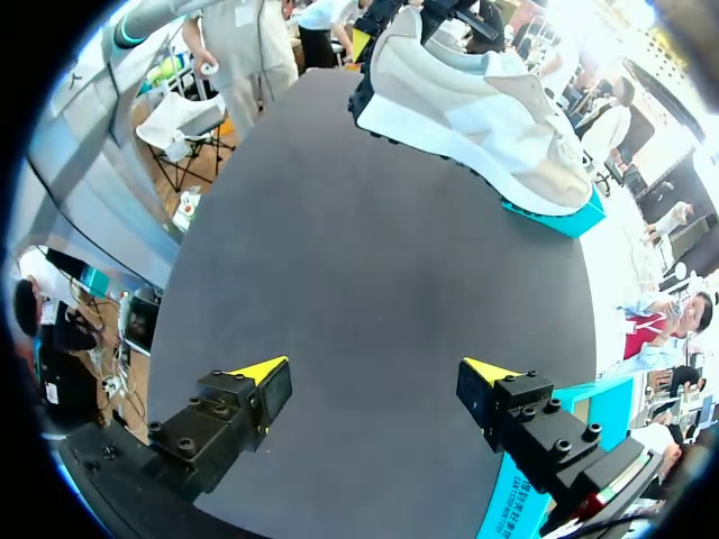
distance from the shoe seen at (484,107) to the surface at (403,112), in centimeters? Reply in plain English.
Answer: The shoe seen at (484,107) and the surface at (403,112) sit about 6.7 cm from each other.
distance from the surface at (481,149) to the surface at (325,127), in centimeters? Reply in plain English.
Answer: The surface at (481,149) and the surface at (325,127) sit about 46.7 cm from each other.
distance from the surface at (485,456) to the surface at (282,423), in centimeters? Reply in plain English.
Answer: The surface at (485,456) and the surface at (282,423) sit about 33.9 cm from each other.
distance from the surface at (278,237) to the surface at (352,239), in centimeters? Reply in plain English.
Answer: The surface at (278,237) and the surface at (352,239) sit about 12.6 cm from each other.
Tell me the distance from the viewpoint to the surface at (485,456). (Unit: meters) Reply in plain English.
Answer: Looking through the camera, the surface at (485,456) is about 0.287 m away.
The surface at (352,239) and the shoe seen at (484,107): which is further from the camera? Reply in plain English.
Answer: Seen from the camera, of the surface at (352,239) and the shoe seen at (484,107) the further one is the surface at (352,239).
